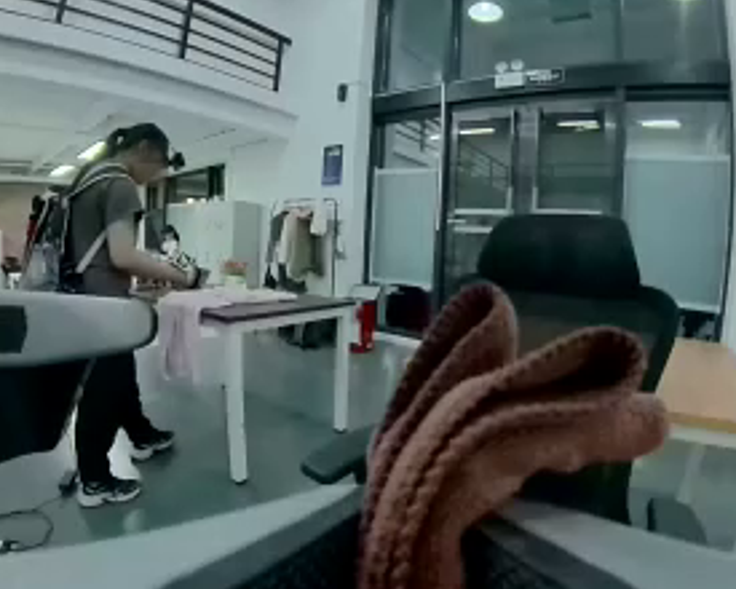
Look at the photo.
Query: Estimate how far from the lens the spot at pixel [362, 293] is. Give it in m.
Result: Roughly 3.900 metres.
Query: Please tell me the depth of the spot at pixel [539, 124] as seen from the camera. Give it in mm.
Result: Somewhere near 3152 millimetres.
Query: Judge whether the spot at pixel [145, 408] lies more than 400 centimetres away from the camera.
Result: no
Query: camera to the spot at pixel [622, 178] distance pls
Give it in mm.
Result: Looks like 2769 millimetres.
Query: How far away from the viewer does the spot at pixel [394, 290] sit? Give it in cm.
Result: It's 428.8 centimetres away.
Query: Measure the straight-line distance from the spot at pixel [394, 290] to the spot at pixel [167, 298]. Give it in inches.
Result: Best guess: 110.5 inches.
